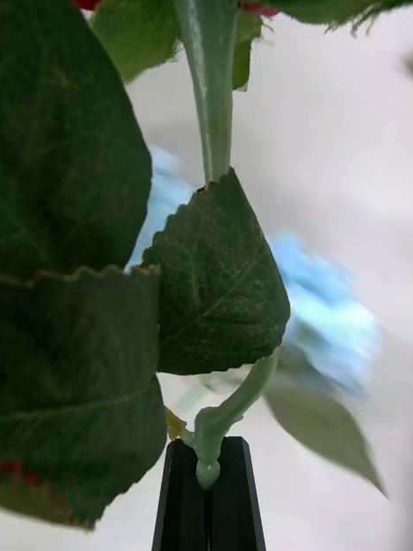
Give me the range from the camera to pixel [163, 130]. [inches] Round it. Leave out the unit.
13
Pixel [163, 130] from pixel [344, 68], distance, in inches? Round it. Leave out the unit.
6
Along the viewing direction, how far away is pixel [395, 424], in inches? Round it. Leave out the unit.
10
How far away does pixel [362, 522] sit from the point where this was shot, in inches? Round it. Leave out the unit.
10
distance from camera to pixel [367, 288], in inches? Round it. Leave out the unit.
10
